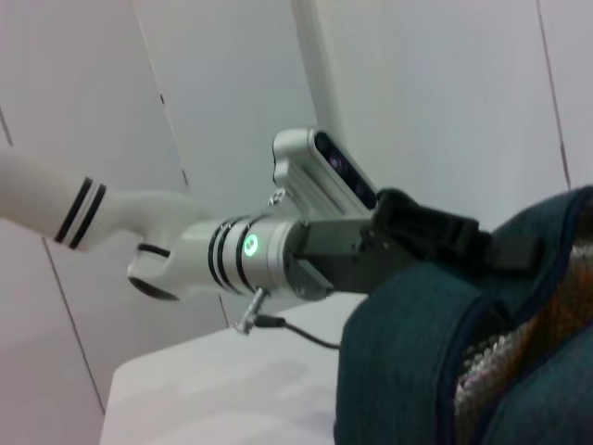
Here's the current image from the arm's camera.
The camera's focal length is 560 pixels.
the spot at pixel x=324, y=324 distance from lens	0.7 m.
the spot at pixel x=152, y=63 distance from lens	1.4 m.
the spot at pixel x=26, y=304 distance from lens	1.5 m.
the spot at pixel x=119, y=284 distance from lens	1.5 m.
